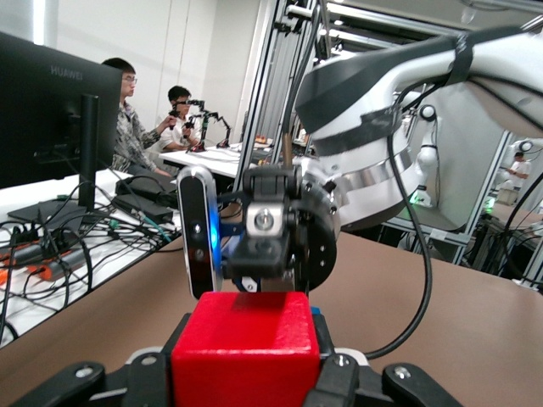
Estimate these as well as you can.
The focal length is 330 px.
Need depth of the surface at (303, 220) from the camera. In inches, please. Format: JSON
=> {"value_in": 10.5}
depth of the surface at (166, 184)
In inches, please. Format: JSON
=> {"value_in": 48.1}
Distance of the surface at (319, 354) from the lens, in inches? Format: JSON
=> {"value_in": 4.8}
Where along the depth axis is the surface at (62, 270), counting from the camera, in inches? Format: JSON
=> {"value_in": 25.3}
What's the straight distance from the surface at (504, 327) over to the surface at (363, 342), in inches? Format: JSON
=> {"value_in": 18.3}
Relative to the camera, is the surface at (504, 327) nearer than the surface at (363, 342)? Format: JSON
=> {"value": false}
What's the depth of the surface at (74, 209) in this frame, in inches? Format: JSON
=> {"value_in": 33.6}
